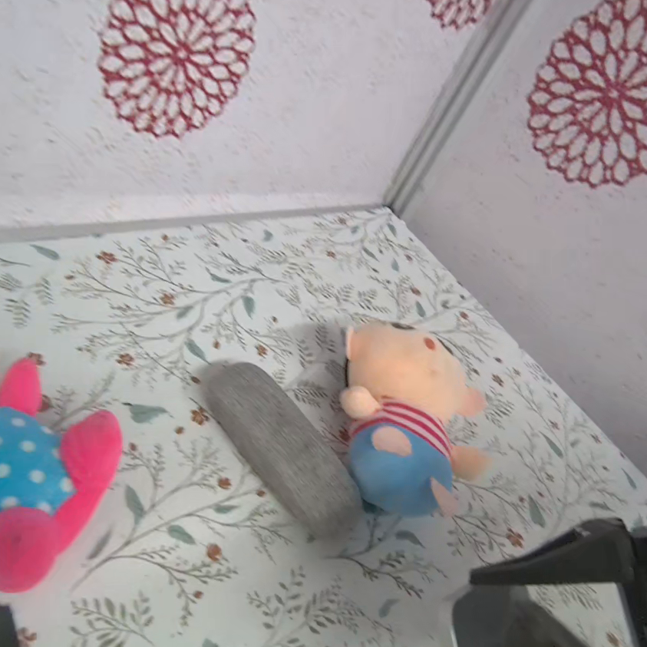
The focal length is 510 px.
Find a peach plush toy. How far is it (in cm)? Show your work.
Position in the image: (406, 394)
Edges: (410, 327), (418, 515)
Span in pixels = √((418 − 410)² + (515 − 327)²) = 188 px
Actual span ≈ 15.3 cm
Distance from the camera = focal length × actual span / span in pixels = 510 × 15.3 / 188 = 41.5 cm
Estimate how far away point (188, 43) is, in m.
0.494
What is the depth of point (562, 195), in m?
0.710
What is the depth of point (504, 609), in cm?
25.4
